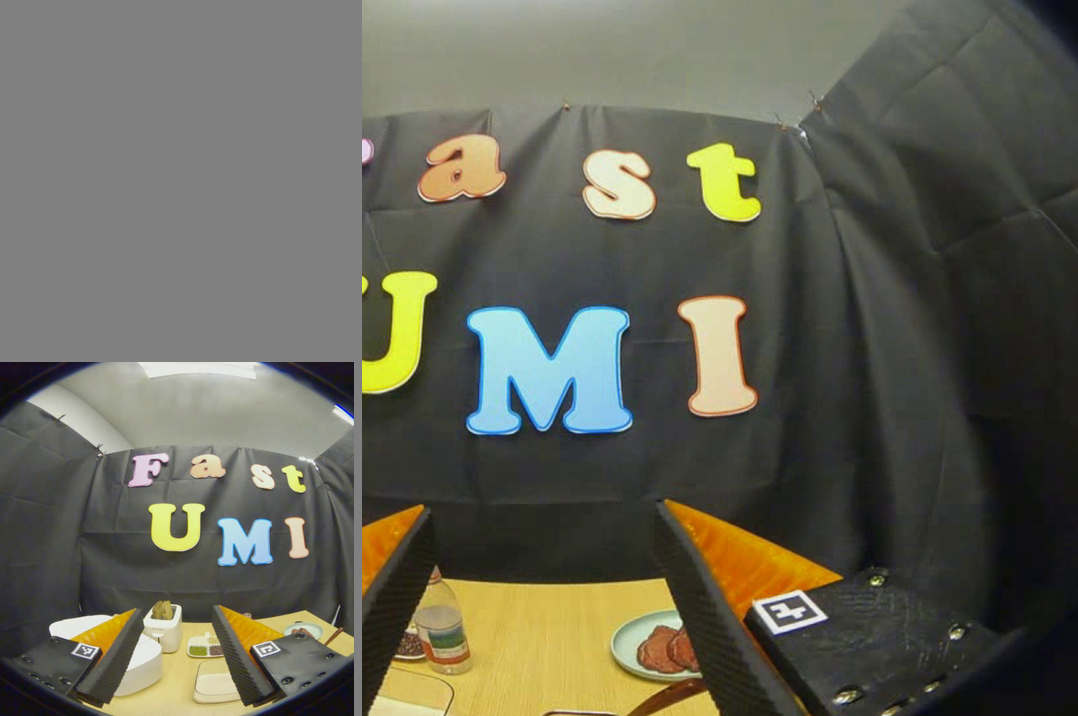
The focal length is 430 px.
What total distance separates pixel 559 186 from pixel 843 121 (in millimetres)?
856

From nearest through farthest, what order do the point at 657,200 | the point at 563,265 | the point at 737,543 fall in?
the point at 737,543 < the point at 563,265 < the point at 657,200

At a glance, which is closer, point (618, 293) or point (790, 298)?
point (618, 293)

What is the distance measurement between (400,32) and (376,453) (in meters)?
2.53

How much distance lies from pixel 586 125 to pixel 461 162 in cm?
38.6

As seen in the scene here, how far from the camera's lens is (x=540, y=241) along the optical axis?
0.87 m

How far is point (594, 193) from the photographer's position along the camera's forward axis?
94.4cm

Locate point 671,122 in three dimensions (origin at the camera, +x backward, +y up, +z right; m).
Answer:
(-1.102, 0.788, -0.075)

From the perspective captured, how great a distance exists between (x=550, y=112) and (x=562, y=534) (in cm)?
125.6

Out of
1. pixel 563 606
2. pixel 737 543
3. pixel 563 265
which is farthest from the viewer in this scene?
pixel 563 265

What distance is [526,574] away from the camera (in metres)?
0.72

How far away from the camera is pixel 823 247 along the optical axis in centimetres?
104.6

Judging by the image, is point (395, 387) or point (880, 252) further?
point (880, 252)

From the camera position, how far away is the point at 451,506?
69.1 centimetres

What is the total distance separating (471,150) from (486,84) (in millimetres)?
1781

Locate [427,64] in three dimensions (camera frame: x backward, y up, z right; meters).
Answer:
(-1.479, 2.035, -1.477)

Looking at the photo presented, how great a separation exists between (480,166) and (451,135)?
0.17 metres

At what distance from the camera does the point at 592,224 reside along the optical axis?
92.4 centimetres

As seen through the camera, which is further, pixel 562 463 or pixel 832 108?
pixel 832 108

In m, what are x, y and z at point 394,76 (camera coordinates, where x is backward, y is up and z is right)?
(-1.468, 2.029, -1.745)

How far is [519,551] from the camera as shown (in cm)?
72.8

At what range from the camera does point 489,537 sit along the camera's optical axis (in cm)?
71.1

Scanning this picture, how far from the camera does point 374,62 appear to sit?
4.195ft
